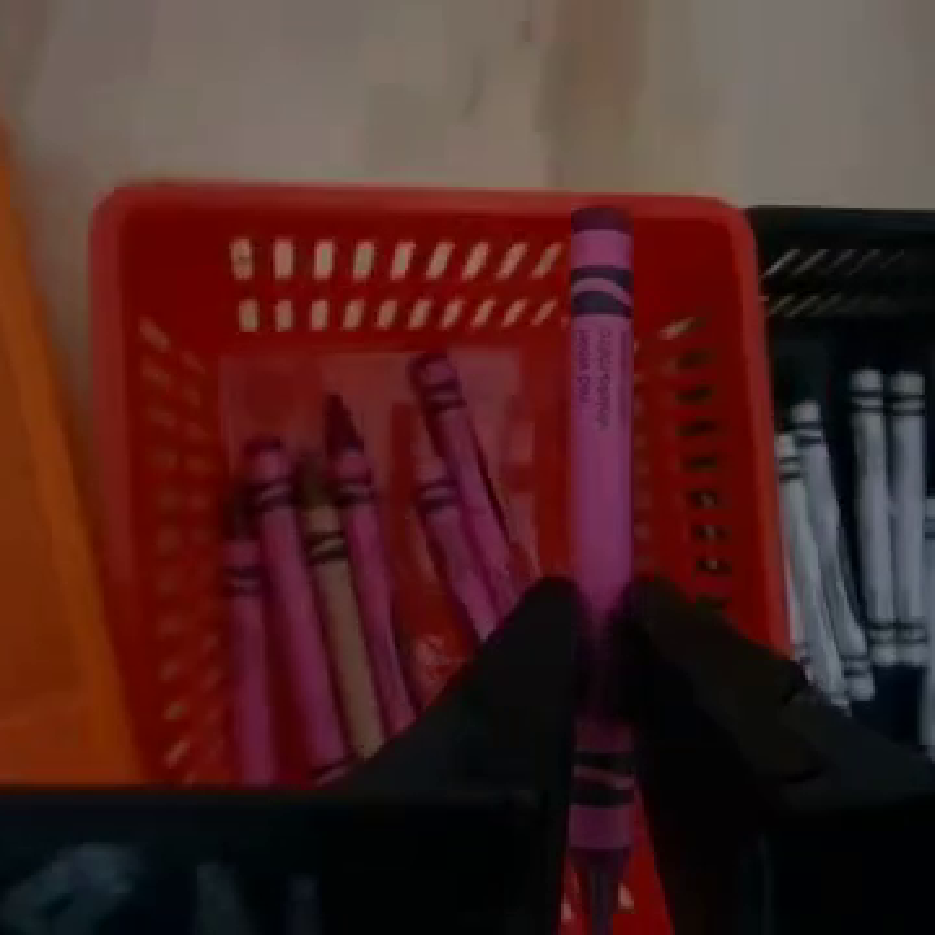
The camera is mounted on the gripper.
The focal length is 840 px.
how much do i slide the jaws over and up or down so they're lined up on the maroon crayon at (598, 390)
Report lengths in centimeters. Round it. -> left 0 centimetres and up 3 centimetres
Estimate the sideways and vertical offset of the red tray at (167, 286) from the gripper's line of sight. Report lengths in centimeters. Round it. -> left 7 centimetres and up 4 centimetres
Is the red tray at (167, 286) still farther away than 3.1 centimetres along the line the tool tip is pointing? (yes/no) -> yes
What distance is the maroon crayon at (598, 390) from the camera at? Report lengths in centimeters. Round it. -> 10 centimetres
